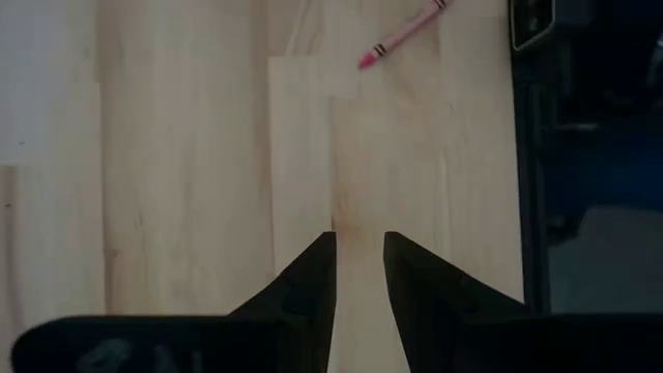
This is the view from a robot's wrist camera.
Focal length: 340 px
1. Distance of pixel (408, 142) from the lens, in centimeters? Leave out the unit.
26.9
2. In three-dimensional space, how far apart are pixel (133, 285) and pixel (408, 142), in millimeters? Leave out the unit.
250
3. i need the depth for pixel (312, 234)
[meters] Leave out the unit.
0.268
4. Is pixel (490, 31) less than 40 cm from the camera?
Yes.
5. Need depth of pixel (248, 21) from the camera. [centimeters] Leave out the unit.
27.1
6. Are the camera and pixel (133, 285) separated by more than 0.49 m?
No.
